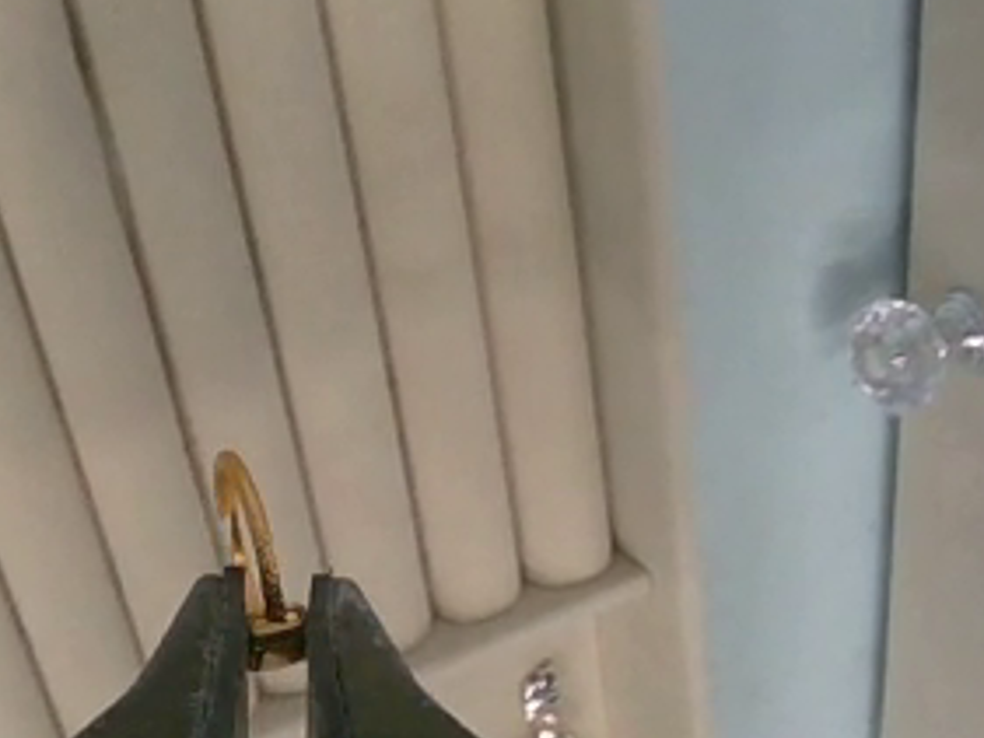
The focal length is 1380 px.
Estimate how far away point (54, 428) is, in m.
0.179
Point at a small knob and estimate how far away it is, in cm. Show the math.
Pixel: (908, 344)
Opposite edges: (897, 298), (941, 385)
Size in the image = √((941 − 897)² + (385 − 298)²) = 97 px
True size ≈ 1.6 cm
Distance = focal length × true size / size in the image = 1380 × 1.6 / 97 = 22.8 cm
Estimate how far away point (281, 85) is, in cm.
17.1
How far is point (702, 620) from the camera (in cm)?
21.5
